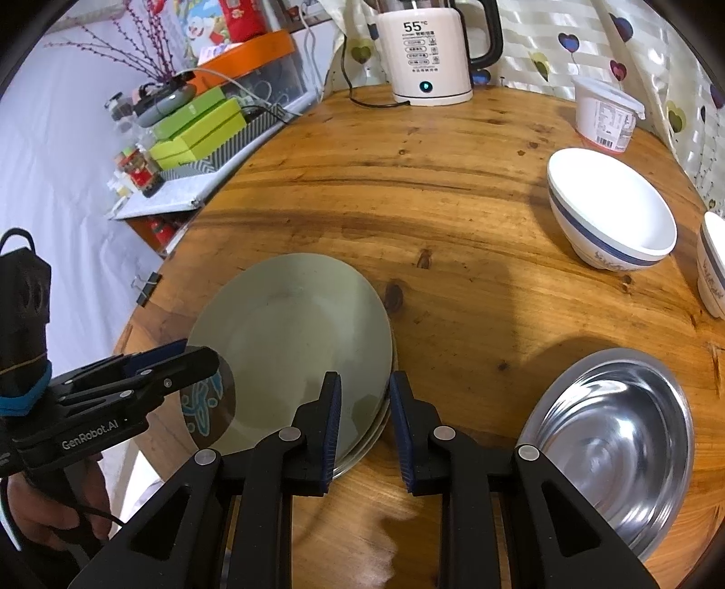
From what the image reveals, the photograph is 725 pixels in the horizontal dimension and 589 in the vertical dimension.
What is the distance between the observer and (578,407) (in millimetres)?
109

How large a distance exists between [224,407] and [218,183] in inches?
17.64

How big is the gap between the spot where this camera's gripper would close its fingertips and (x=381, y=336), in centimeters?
2.6

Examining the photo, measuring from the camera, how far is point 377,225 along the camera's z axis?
0.768 feet

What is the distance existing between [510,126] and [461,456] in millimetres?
406

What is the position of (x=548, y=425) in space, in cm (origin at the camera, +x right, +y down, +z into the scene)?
(8.7, 5.5, 10.0)

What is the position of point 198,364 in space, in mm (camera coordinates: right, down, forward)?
(-99, 34, 145)

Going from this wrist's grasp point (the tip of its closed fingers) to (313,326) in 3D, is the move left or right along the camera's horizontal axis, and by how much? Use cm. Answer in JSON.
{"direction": "left", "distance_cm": 3.0}

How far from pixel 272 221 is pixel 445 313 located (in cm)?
20.8

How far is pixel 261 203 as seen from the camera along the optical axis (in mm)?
308

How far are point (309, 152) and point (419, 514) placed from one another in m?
0.419

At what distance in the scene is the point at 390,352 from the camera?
13.3 cm

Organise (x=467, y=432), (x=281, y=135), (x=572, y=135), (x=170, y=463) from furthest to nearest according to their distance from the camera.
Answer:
(x=281, y=135), (x=572, y=135), (x=170, y=463), (x=467, y=432)

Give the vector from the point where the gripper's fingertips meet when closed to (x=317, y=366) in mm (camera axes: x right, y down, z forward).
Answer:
(-26, -4, 23)

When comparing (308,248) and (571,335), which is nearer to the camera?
(571,335)

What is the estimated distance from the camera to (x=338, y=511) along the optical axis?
5.13 inches

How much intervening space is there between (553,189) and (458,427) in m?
0.161

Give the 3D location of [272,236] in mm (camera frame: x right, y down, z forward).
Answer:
(-90, -72, 265)

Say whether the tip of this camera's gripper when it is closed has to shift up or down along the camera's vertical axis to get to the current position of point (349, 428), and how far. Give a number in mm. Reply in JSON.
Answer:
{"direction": "down", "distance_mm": 21}

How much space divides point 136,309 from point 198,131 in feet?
1.185

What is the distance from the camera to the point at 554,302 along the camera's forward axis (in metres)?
0.159

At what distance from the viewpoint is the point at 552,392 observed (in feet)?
0.328

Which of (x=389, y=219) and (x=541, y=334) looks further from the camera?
(x=389, y=219)

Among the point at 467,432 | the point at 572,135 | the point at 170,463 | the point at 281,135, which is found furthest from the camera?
the point at 281,135

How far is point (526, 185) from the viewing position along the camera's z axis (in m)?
0.219

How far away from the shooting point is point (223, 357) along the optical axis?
0.574 feet
